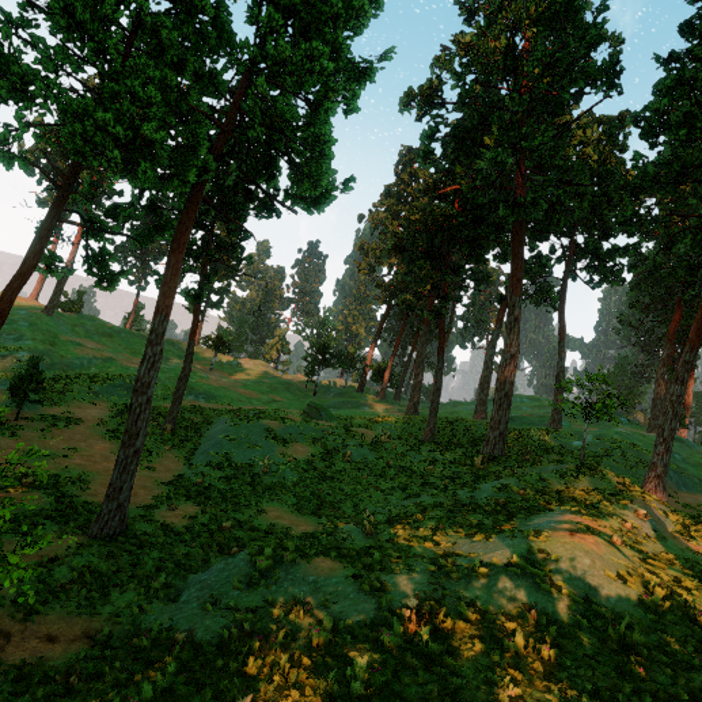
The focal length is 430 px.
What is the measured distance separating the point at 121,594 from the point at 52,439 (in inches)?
556

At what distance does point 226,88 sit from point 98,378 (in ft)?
85.6

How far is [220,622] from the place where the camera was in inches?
420

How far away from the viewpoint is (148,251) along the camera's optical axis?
65.6 meters

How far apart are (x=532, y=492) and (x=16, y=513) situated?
774 inches

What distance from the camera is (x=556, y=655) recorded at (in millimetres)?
8585

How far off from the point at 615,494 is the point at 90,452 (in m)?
24.9

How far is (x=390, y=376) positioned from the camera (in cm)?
5511

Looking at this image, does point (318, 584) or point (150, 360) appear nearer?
point (318, 584)

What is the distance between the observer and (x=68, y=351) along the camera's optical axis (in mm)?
36440

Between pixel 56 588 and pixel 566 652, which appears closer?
pixel 566 652

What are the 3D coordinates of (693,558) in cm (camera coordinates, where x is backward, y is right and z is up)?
(-1384, 1037, -625)

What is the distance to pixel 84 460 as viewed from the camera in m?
21.1

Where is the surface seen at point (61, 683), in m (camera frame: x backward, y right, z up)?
(-8.49, -5.47, -6.24)

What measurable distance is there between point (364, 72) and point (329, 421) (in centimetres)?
2486

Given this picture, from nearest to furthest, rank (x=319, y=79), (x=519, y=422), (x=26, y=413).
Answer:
(x=319, y=79) → (x=26, y=413) → (x=519, y=422)

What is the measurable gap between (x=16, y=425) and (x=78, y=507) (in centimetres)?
956

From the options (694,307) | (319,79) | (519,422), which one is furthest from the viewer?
(694,307)

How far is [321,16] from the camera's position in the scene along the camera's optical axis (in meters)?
15.8

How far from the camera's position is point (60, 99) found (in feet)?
41.2

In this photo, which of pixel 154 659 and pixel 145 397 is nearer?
pixel 154 659

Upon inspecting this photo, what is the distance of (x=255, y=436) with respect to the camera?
25.9 meters

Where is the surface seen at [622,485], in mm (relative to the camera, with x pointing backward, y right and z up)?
(-20717, 12482, -6116)
